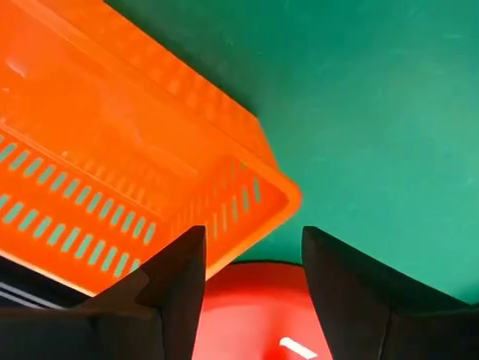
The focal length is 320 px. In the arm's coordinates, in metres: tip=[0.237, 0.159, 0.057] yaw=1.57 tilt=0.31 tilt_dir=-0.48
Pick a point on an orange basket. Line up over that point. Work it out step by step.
Orange basket: pixel (85, 150)
Where the gripper would land: (272, 133)
Error right in the picture ≈ -0.110 m
Error up in the picture ≈ -0.017 m
Picture right, in the arm's axes = (cos(yaw), sin(yaw)) = (cos(1.57), sin(1.57)) = (0.001, 1.000)
Picture up, in the arm's axes = (-sin(yaw), cos(yaw)) = (-1.000, 0.001)
Move = error right × picture right + error up × picture up = -0.110 × (0.001, 1.000) + (-0.017) × (-1.000, 0.001) = (0.017, -0.110) m
New position = tip + move = (0.237, 0.159) + (0.017, -0.110) = (0.254, 0.049) m
Distance to move = √(0.017² + (-0.110)²) = 0.111 m
Lined up to begin with (within 0.02 m)? 0.111 ≥ 0.02, so no
